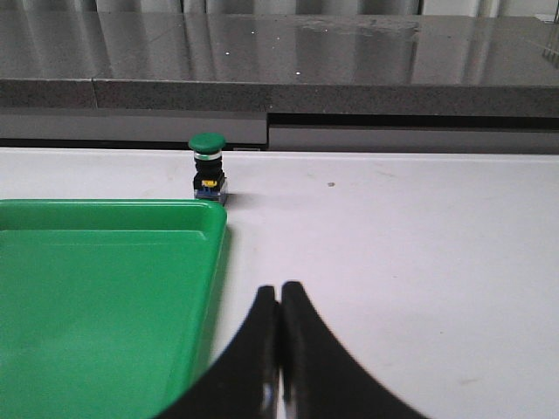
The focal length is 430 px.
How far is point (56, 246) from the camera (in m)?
0.410
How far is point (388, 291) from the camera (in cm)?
36.2
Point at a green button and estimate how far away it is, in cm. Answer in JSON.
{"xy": [208, 143], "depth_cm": 43.9}
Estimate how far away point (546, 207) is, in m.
0.477
